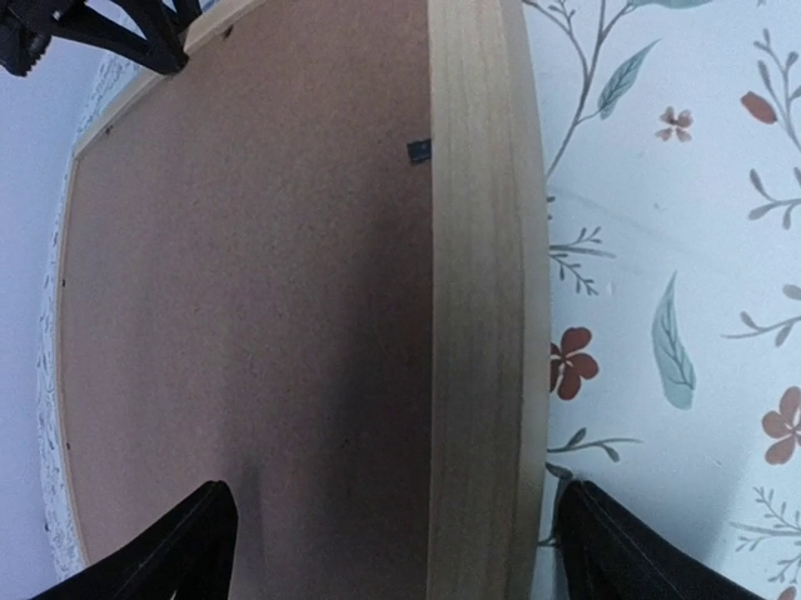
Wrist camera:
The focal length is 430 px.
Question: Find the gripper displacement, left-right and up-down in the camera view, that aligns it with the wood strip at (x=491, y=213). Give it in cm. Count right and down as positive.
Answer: (2.1, -6.3)

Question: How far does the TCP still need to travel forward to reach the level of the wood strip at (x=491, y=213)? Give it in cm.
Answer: 3.1

